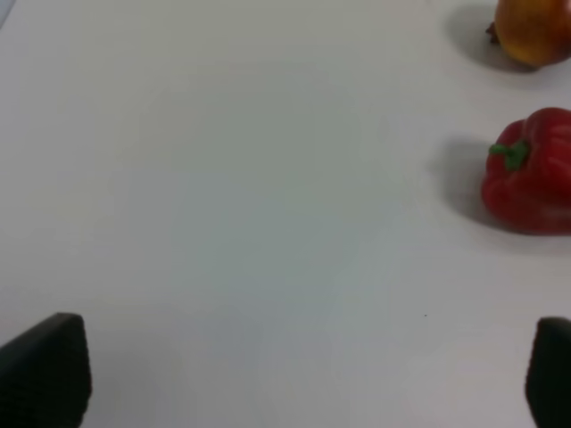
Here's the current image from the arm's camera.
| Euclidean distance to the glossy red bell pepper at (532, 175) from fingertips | 228mm |
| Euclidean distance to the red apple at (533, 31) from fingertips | 332mm |
